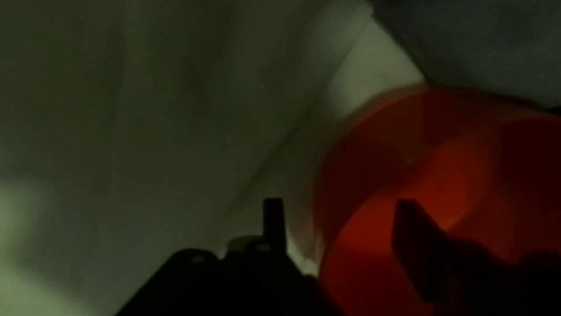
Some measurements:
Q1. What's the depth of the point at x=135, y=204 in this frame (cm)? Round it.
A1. 17 centimetres

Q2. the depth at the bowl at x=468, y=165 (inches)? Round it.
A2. 8 inches

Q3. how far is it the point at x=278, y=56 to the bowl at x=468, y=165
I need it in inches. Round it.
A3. 4 inches

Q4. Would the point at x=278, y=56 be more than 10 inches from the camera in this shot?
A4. nope

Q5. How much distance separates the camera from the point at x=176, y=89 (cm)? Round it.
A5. 15 centimetres

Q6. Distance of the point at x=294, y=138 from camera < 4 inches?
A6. nope

